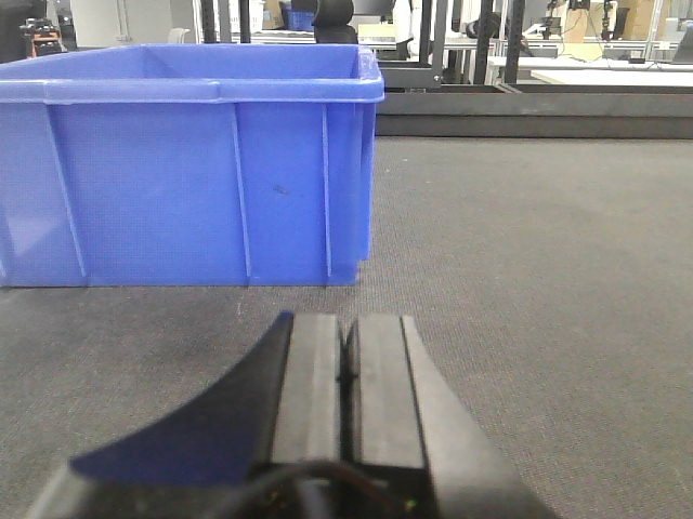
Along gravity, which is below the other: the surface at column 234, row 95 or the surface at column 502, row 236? the surface at column 502, row 236
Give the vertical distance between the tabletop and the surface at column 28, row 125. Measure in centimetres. 13.4 cm
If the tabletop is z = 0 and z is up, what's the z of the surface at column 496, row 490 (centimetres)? 15.8 cm
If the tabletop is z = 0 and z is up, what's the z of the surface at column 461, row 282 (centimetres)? 0.0 cm
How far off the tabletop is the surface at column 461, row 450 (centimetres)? 15.7 cm
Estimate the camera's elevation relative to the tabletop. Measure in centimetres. 21.2 cm
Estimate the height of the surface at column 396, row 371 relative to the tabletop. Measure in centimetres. 15.5 cm
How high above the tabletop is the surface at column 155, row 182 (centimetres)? 9.1 cm
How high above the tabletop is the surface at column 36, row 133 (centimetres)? 12.8 cm
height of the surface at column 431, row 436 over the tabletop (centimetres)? 15.6 cm
